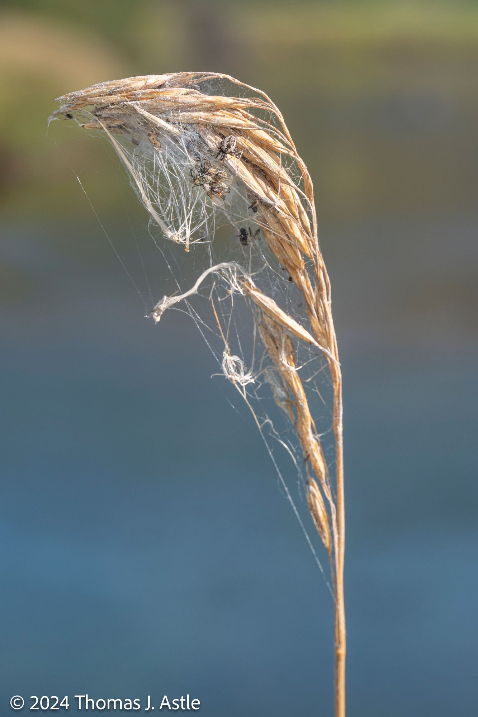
Give me the range from the camera to the papery seed pod at (318, 512).
Answer: roughly 10.0 cm
Tell me the distance from the viewpoint to the spider at (211, 180).
Answer: roughly 10.0 cm
Measure the width of the papery seed pod at (318, 512) from the image.
Answer: roughly 0.2 cm
How long is the papery seed pod at (318, 512) in reality?
Answer: roughly 1.1 cm
If you stretched a string from the papery seed pod at (318, 512) straight to the spider at (211, 180), how long would it be?
Answer: roughly 4.8 cm
